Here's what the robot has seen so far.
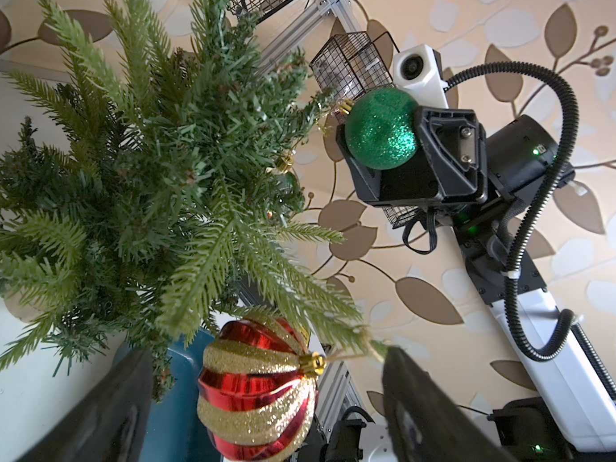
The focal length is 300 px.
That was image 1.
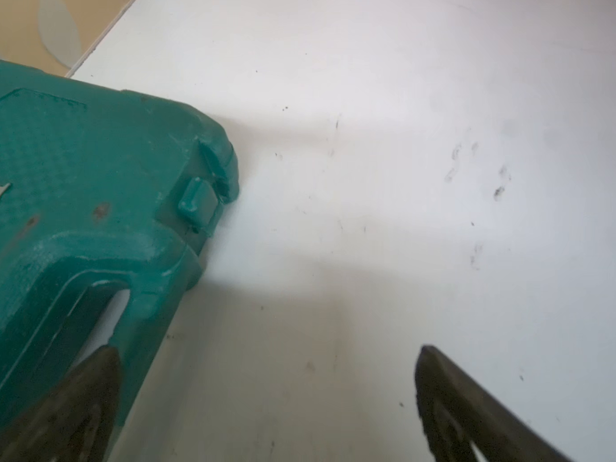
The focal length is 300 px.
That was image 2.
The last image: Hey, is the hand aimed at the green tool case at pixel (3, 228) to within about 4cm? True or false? false
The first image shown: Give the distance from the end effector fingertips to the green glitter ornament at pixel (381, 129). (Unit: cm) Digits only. 18.6
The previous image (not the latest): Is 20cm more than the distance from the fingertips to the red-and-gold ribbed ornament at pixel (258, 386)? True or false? true
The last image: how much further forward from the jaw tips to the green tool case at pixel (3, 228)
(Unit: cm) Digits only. 3.7
